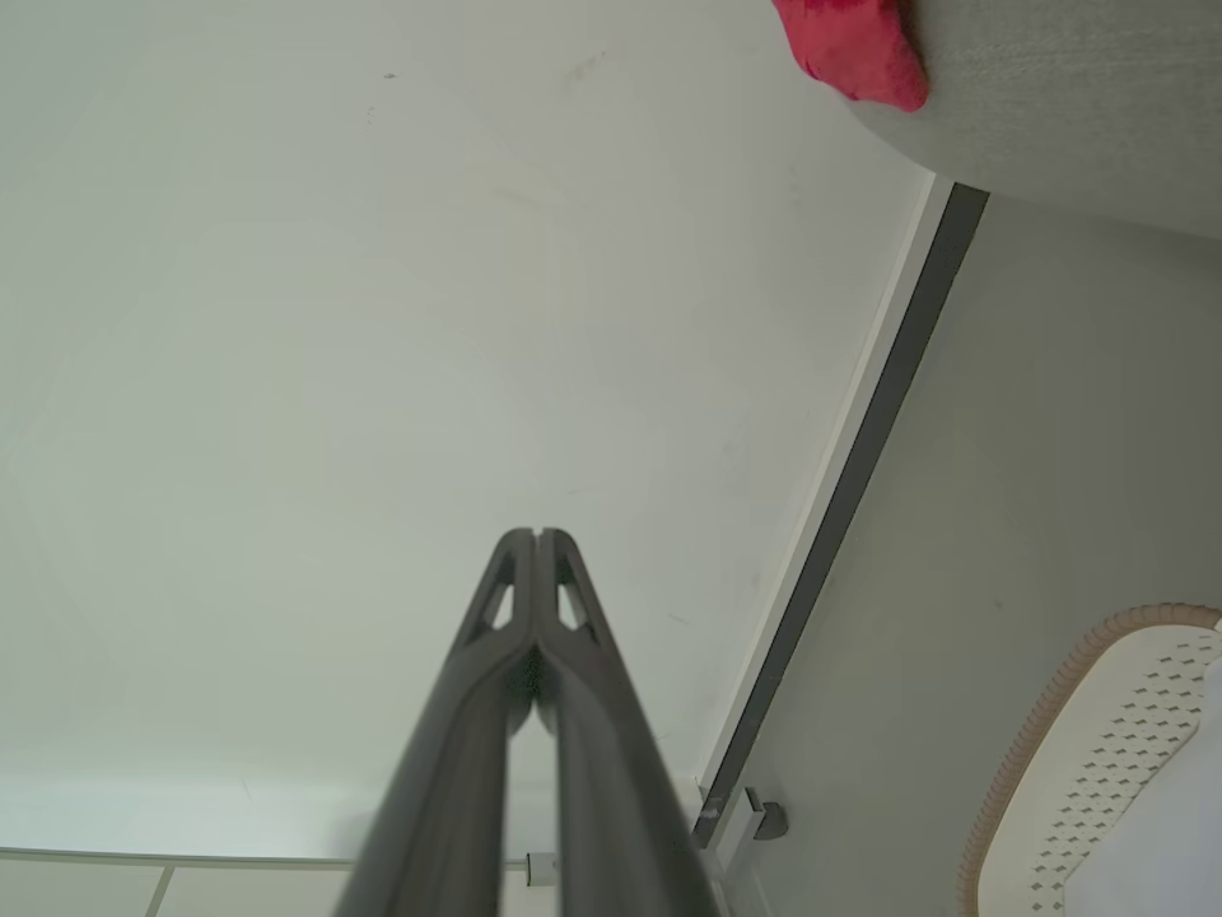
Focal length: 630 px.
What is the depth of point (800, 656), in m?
0.93
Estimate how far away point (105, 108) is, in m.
0.53
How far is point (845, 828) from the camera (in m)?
0.80
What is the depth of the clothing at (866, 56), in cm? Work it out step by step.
Actual span ≈ 5.5 cm
Endpoints: (794, 56), (920, 56)
Span in pixels = 920 - 794 = 126 px
Depth = focal length × actual span / span in pixels = 630 × 5.5 / 126 = 27.5 cm
